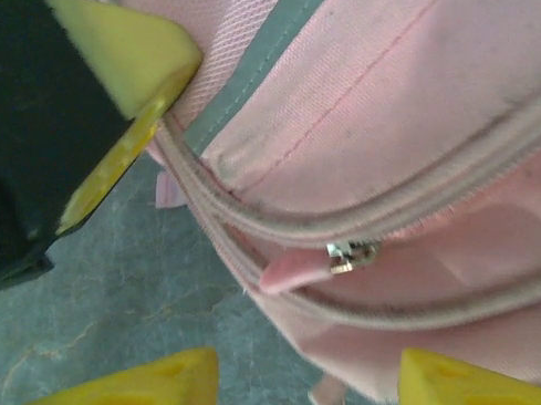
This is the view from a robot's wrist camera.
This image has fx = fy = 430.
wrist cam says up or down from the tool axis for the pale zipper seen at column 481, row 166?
up
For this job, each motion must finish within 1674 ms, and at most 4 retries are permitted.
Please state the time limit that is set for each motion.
1674 ms
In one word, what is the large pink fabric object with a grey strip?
Bag
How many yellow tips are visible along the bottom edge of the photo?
There are two yellow tips along the bottom edge.
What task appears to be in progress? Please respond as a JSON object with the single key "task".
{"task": "operating the zipper on a pink bag"}
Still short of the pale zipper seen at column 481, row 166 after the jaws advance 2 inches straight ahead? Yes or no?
no
